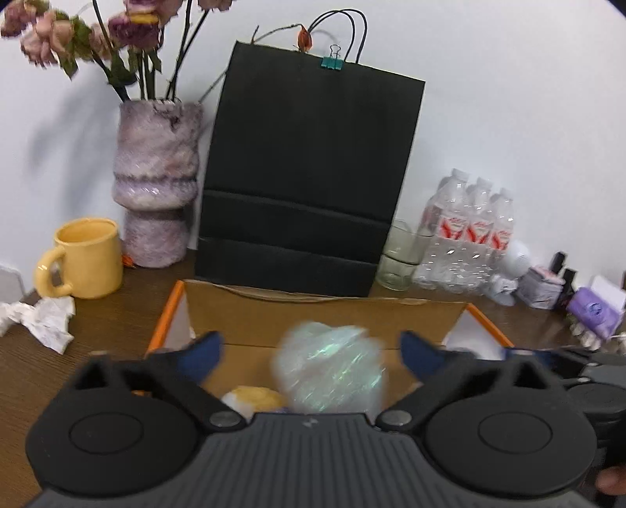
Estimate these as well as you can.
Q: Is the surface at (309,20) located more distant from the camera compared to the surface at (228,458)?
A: yep
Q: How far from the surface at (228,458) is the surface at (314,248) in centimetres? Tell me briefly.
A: Around 35.1 centimeters.
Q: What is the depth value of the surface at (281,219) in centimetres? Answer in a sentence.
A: Its depth is about 37.2 centimeters.
